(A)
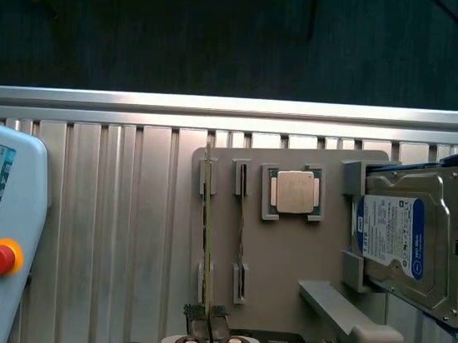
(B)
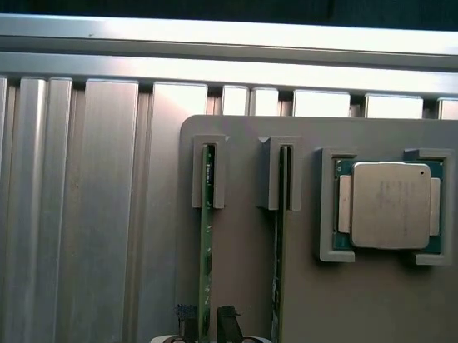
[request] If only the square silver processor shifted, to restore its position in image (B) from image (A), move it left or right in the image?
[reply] right
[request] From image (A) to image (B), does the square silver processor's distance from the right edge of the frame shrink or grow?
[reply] shrink
